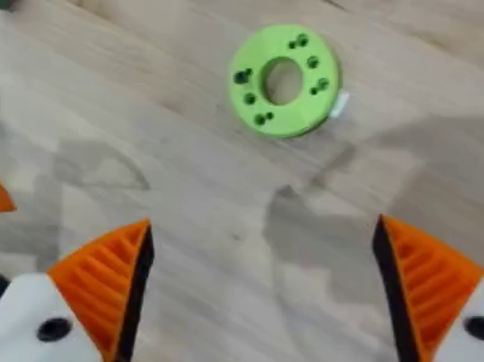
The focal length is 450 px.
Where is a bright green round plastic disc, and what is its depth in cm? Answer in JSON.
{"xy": [281, 41], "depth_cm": 35.3}
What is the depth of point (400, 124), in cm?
35.7
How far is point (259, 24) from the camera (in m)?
0.376
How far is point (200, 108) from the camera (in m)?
0.399
